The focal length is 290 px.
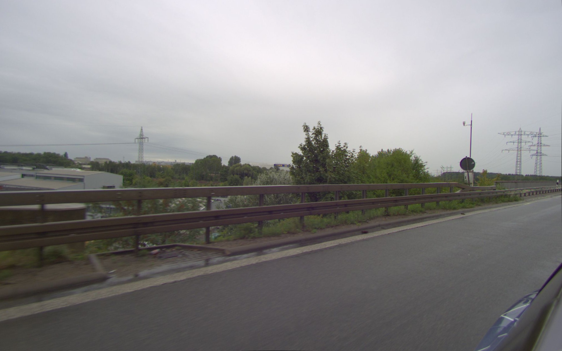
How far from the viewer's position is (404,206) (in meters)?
10.8

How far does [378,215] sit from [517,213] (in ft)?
20.7

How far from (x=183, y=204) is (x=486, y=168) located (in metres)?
25.8

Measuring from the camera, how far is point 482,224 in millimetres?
8538

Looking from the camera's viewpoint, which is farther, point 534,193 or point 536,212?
point 534,193

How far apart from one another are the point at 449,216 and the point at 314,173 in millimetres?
6132

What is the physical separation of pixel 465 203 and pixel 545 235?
6.34 metres

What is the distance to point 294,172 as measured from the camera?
50.8 feet

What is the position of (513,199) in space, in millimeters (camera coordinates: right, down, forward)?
(13600, 1541, 16707)

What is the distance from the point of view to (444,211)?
36.5 feet

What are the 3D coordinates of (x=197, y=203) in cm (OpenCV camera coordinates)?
(-266, 99, 968)

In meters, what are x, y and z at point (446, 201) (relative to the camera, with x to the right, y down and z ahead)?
(7.61, 1.26, 13.09)

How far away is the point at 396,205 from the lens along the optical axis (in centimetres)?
1079

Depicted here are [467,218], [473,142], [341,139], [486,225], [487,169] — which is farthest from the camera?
[487,169]

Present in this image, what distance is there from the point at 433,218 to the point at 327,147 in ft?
21.5

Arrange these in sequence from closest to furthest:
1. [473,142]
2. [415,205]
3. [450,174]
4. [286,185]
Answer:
[286,185] → [415,205] → [473,142] → [450,174]

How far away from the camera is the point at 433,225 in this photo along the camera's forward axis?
8.33 m

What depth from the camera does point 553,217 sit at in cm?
1003

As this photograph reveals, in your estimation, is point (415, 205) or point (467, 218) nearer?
point (467, 218)

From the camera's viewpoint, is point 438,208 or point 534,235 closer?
point 534,235

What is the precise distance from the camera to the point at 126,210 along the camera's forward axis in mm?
10094

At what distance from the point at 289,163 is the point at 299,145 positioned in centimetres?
116

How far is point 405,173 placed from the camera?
17.3m
